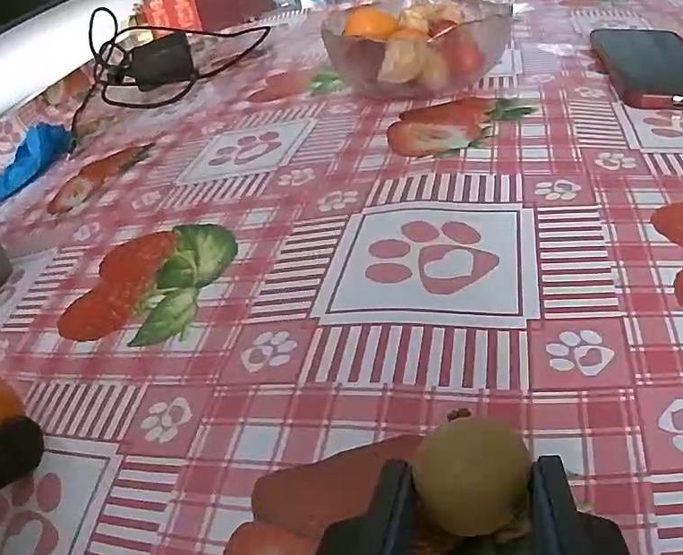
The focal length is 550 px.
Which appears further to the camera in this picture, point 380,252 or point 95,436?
point 380,252

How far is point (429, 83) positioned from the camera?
0.320 meters

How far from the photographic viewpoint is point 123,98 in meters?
0.568

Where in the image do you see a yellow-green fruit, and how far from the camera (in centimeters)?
(472, 476), 10.3 centimeters

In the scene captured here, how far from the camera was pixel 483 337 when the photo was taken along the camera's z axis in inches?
6.35

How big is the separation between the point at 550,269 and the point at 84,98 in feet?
2.094

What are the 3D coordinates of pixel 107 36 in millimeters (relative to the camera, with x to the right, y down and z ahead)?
(-1273, -1244, 2510)

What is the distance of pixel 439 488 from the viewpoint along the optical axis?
0.106 metres

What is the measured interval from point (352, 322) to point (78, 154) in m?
0.377

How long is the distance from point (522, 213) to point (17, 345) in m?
0.234

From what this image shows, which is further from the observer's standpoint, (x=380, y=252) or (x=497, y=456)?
(x=380, y=252)

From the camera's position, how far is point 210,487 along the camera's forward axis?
0.141 metres

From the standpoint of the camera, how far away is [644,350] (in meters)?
0.141

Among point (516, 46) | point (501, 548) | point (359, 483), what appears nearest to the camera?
point (501, 548)

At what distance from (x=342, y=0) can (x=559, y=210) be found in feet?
3.246

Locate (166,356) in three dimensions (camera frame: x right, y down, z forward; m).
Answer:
(-0.064, 0.027, 0.192)

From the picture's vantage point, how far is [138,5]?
2.686 meters

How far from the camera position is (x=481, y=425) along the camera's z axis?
0.111 metres
